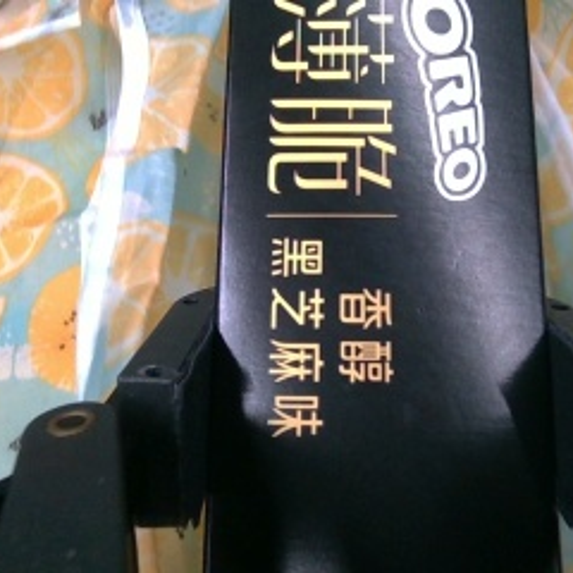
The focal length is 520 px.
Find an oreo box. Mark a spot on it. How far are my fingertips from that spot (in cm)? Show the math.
Where the fingertips would meet: pixel (358, 316), depth ≈ 11.2 cm
Oreo box: pixel (383, 445), depth ≈ 7.9 cm
Ahead = object depth − fingertip depth = 7.9 − 11.2 = -3.3 cm
Right of the fingertips ≈ 0.1 cm
Down from the fingertips ≈ 1.8 cm
Distance = √(ahead² + right² + down²) = √((-3.3)² + 0.1² + 1.8²) = 3.8 cm
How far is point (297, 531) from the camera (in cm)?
7.7
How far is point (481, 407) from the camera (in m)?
0.08
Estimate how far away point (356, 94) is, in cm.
9.0
